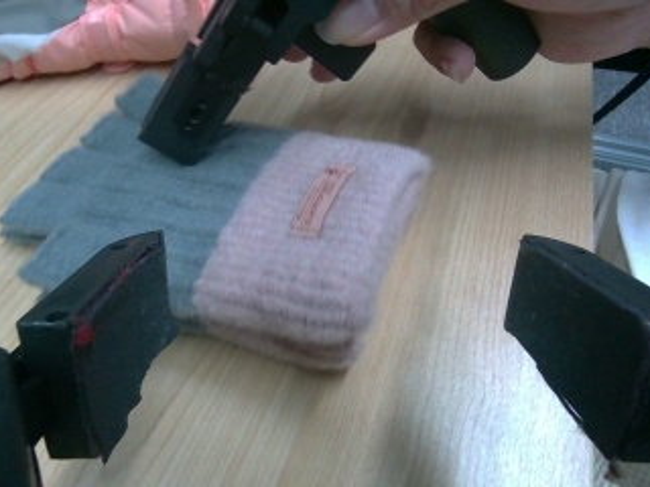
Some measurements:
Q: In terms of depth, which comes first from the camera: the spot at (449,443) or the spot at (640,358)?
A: The spot at (640,358) is closer to the camera.
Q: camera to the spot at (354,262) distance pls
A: 12.6 centimetres or so.
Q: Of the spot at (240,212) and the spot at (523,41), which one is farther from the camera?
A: The spot at (523,41) is further.
